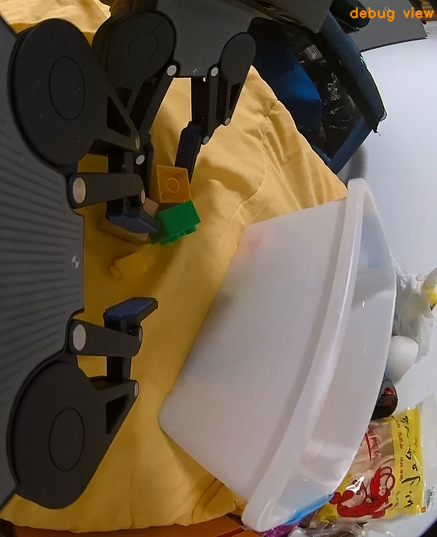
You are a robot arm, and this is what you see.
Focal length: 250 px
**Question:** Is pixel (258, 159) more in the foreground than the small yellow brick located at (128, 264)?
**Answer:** No.

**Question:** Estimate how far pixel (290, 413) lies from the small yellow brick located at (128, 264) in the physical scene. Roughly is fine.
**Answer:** 139 millimeters.

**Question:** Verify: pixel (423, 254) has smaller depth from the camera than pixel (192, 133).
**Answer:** No.

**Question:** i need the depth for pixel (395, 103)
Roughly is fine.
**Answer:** 784 millimeters.

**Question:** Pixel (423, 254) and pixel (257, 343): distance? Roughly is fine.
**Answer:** 663 millimeters.

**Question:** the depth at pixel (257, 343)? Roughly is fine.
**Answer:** 168 millimeters.

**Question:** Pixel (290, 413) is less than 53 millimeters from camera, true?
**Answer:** No.

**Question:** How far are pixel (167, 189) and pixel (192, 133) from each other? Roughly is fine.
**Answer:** 49 millimeters.

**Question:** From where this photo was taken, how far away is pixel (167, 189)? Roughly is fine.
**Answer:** 185 millimeters.

